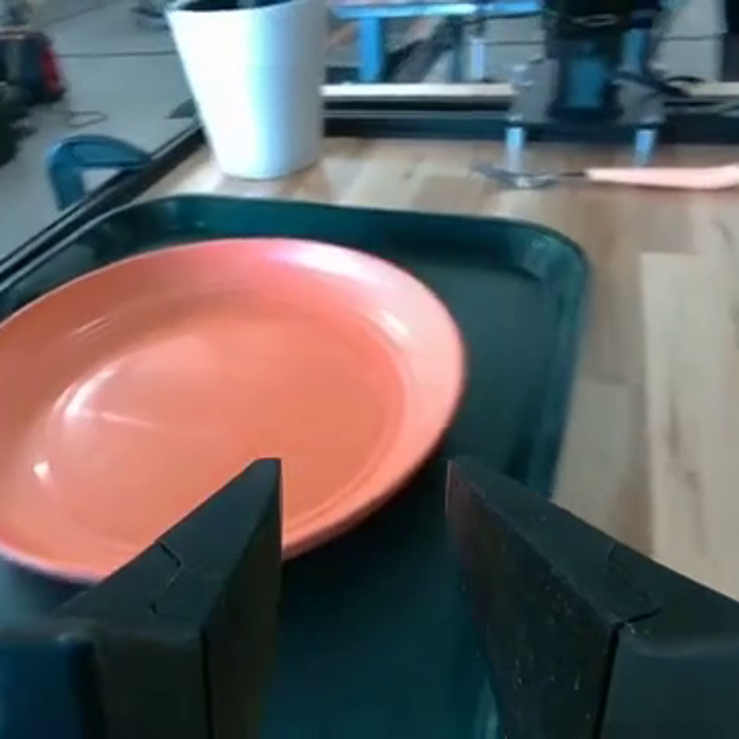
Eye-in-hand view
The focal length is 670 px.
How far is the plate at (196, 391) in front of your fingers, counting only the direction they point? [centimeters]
around 23 cm
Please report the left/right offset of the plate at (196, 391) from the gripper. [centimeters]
7 cm left
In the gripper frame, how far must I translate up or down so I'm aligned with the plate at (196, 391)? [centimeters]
7 cm down
